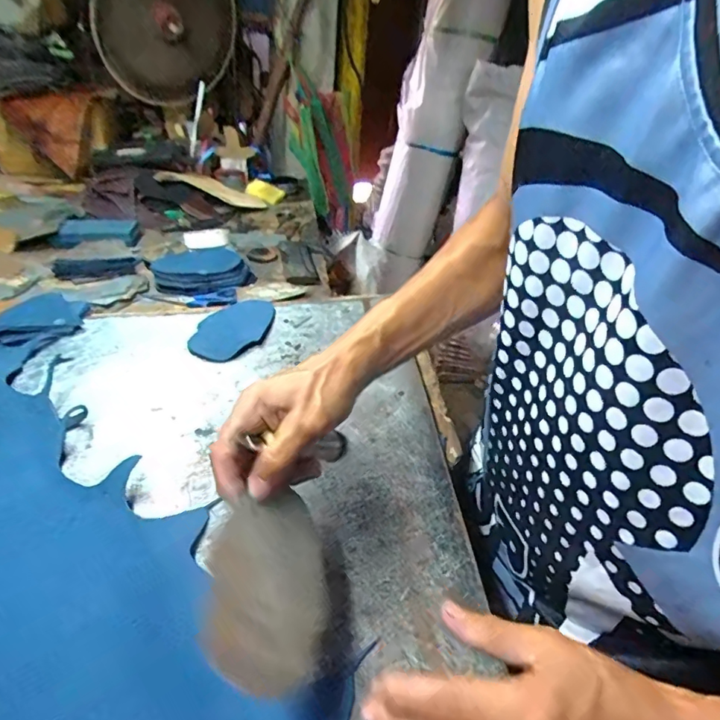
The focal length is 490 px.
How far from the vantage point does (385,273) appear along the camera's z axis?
2.196 m

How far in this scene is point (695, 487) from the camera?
0.734 ft

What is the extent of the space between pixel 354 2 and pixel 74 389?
1.181m

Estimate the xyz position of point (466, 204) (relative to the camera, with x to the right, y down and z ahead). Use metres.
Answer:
(0.436, -0.637, 2.020)

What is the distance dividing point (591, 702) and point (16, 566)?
437 millimetres

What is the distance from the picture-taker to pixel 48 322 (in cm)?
65.5

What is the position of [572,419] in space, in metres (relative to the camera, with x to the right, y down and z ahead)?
(0.117, 0.033, 0.272)

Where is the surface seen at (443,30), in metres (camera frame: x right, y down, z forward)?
(0.332, -1.314, 1.966)

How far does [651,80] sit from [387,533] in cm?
36.5

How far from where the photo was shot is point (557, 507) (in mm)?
305

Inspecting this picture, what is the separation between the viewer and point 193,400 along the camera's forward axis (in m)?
0.563

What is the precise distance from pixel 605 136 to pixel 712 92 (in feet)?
0.168

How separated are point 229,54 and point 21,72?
53.9 centimetres

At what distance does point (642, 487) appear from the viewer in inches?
9.48

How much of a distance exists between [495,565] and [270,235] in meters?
0.801

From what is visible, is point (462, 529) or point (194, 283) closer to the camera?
point (462, 529)

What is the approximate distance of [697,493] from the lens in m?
0.224

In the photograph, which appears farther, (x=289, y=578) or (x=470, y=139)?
(x=470, y=139)

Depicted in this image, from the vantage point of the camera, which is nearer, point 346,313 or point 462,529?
point 462,529

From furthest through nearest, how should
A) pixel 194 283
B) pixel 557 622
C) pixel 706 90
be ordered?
pixel 194 283 → pixel 557 622 → pixel 706 90

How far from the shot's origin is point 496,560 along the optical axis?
0.464 meters

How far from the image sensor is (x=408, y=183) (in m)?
2.235

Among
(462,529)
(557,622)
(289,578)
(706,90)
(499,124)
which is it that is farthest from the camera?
(499,124)
